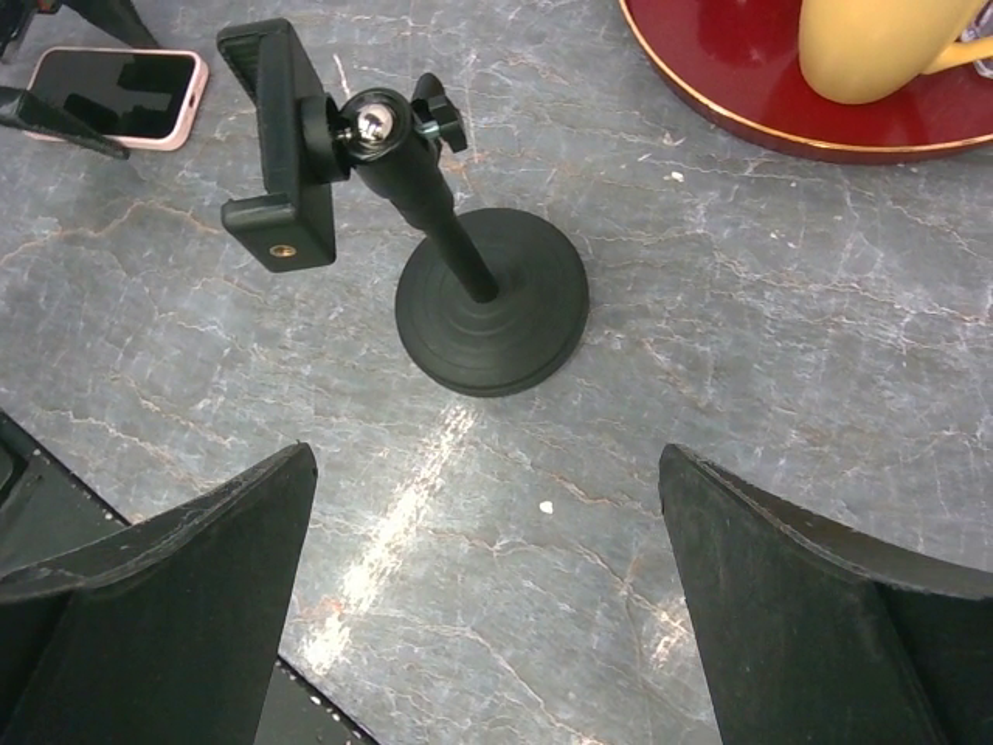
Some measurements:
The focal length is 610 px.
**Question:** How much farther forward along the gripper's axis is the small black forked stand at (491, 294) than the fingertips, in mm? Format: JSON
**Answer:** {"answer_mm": 165}

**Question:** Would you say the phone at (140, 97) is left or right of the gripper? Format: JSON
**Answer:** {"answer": "left"}

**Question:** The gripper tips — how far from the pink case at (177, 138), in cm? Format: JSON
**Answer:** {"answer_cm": 40.3}

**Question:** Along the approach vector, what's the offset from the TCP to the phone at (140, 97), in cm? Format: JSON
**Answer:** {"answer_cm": 36.0}

